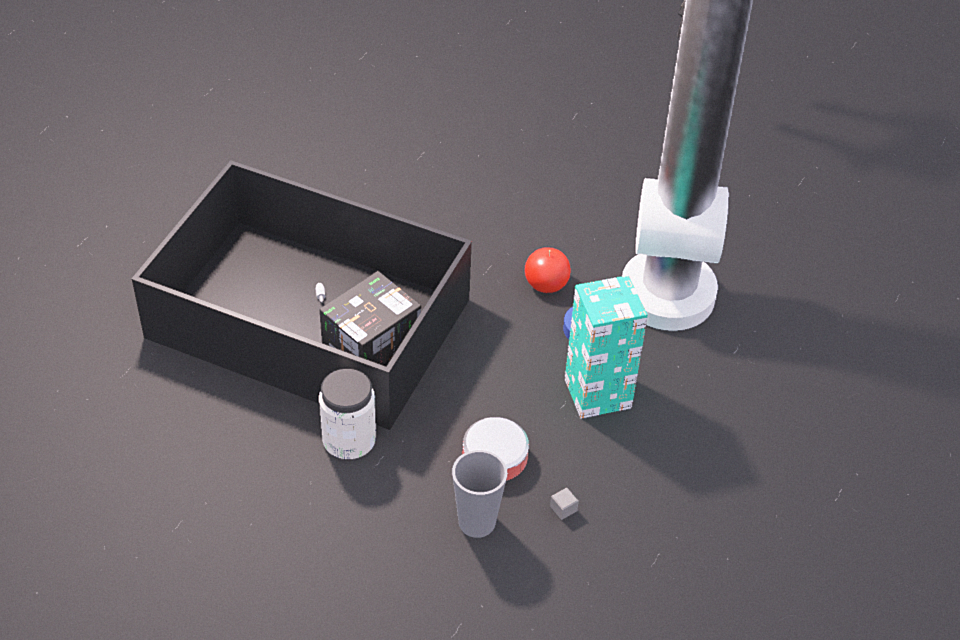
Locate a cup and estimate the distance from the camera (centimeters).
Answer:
(479, 480), 184.3 centimeters

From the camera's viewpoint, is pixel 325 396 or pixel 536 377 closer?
pixel 325 396

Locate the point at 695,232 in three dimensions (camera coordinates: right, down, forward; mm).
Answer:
(288, -117, 1974)

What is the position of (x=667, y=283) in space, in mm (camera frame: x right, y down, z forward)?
(262, -51, 2062)

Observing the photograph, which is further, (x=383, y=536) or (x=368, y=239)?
(x=368, y=239)

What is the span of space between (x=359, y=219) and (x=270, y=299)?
0.563 feet

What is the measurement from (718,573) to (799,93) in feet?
3.163

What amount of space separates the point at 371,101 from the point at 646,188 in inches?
23.87

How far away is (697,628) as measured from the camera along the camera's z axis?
1775 millimetres

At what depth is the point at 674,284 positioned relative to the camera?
206.0cm

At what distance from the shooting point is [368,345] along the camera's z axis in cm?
197.2

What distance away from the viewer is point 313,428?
77.06 inches

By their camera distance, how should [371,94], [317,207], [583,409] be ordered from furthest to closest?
[371,94]
[317,207]
[583,409]

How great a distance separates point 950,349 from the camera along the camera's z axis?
2.088 metres

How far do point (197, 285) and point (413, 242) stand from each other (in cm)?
32.1

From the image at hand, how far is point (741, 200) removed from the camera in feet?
7.478

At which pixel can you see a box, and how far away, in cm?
[369,319], 199.2 cm

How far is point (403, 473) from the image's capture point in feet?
6.277

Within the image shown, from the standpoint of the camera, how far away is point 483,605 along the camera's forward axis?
1.786 meters
